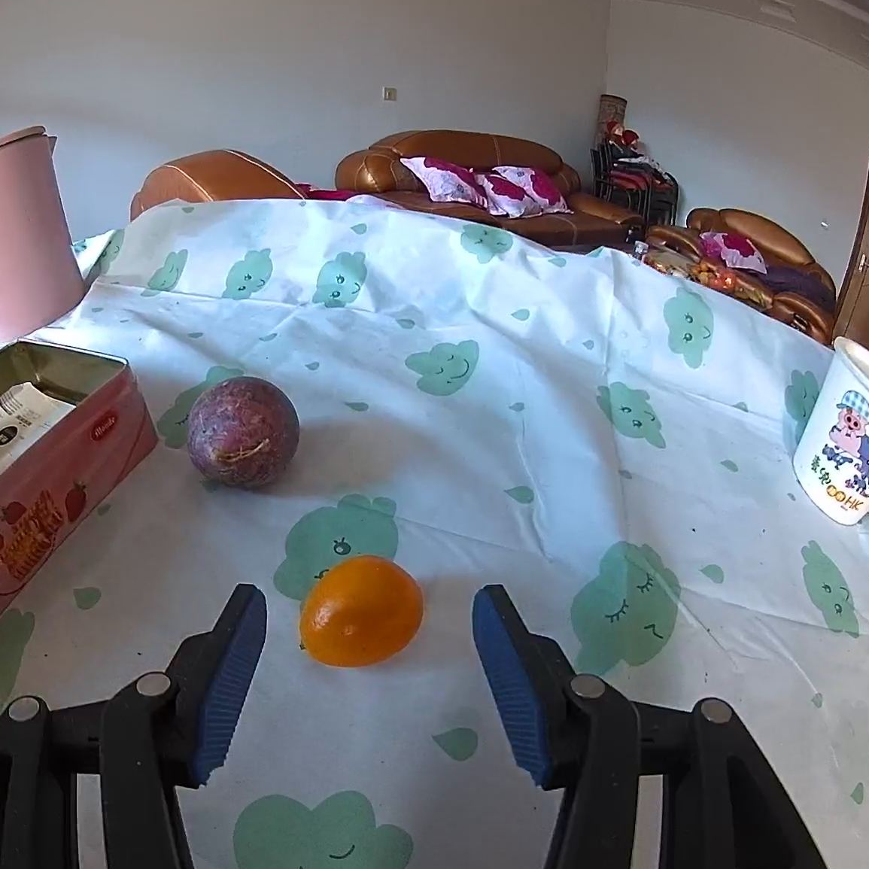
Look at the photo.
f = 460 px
The side of the image the small orange near column 363, row 610 must move toward to reach the pink electric kettle is the left.
the location of the purple fruit near column 241, row 423 relative to the pink electric kettle near column 20, row 278, in camera left/right, up/down, forward/back: 12 in right, 7 in down and 6 in back
toward the small orange near column 363, row 610, the camera-relative depth direction for the pink electric kettle: closer
In image terms, the vertical direction the small orange near column 363, row 610 must move to reach the purple fruit near column 241, row 423 is up.
